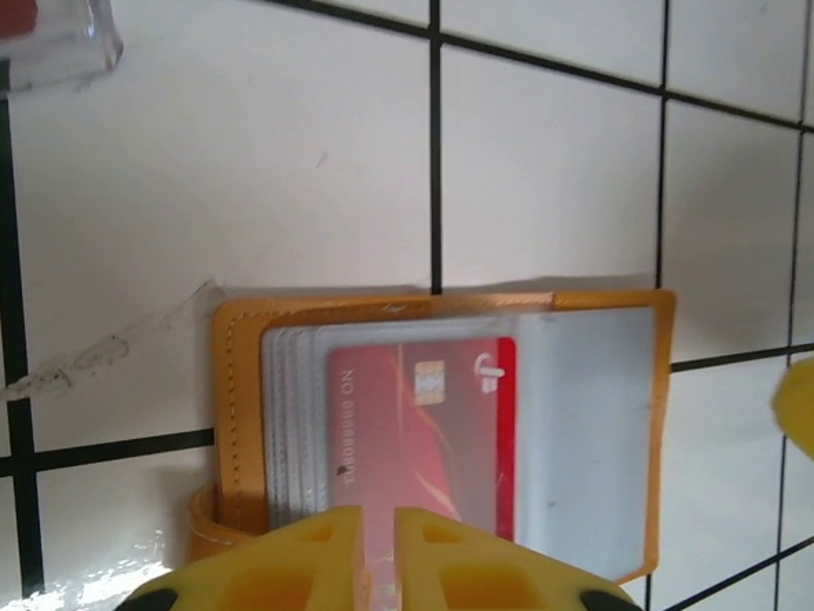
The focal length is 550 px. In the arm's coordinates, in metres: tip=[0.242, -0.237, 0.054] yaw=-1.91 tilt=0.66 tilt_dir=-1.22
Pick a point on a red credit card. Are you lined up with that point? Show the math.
Red credit card: pixel (422, 427)
Where the gripper would land, going straight down: (297, 474)
Gap right in the image ≈ 0.031 m
Gap up in the image ≈ 0.008 m
Image right, in the arm's axes = (cos(yaw), sin(yaw)) = (cos(-1.91), sin(-1.91)) = (-0.333, -0.943)
Image up, in the arm's axes = (-sin(yaw), cos(yaw)) = (0.943, -0.333)
Move = gap right · image right + gap up · image up = 0.031 · (-0.333, -0.943) + 0.008 · (0.943, -0.333) = (-0.003, -0.032) m
Goal = tip + move = (0.242, -0.237) + (-0.003, -0.032) = (0.239, -0.269) m
Distance to move = √((-0.003)² + (-0.032)²) = 0.032 m
Lined up (within 0.02 m)? 0.032 ≥ 0.02, so no
